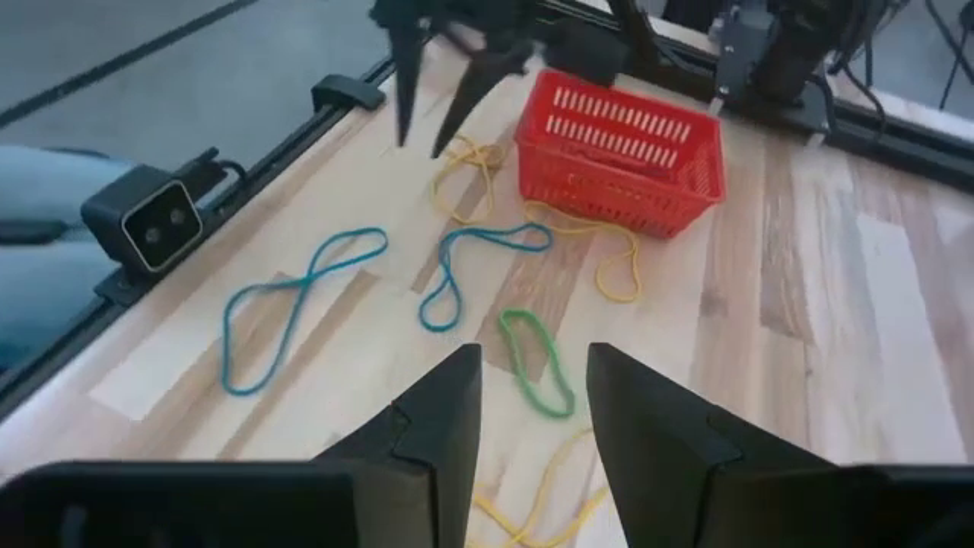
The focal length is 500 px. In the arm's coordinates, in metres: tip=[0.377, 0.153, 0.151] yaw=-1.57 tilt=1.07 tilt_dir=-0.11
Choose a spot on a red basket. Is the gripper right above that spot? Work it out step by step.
Red basket: pixel (620, 151)
Spot straight below the gripper: (449, 537)
Offset right in the picture ≈ 0.136 m
Offset up in the picture ≈ 0.316 m
Picture right, in the arm's axes = (cos(yaw), sin(yaw)) = (cos(-1.57), sin(-1.57)) = (0.001, -1.000)
Picture up, in the arm's axes = (-sin(yaw), cos(yaw)) = (1.000, 0.001)
Move = offset right × picture right + offset up × picture up = 0.136 × (0.001, -1.000) + 0.316 × (1.000, 0.001) = (0.316, -0.136) m
New position = tip + move = (0.377, 0.153) + (0.316, -0.136) = (0.693, 0.017) m
Distance to move = √(0.316² + (-0.136)²) = 0.344 m
Lined up (within 0.02 m)? 0.344 ≥ 0.02, so no
